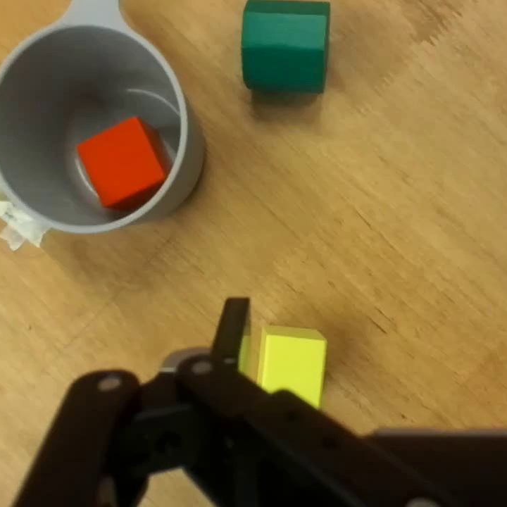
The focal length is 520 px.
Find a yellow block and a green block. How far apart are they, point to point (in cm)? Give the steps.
Yellow block: at (293, 362), depth ≈ 23.4 cm
Green block: at (285, 49), depth ≈ 22.5 cm
Difference across the image ≈ 13.9 cm
Depth difference = 23.4 - 22.5 = 0.9 cm
Distance = √(difference across the image² + depth difference²) = √(13.9² + 0.9²) = 13.9 cm
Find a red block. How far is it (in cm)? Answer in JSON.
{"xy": [121, 162], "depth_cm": 23.6}
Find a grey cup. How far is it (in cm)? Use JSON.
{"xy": [39, 87], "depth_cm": 23.2}
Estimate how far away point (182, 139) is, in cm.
20.8
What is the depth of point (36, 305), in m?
0.28
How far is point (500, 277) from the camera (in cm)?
25.9
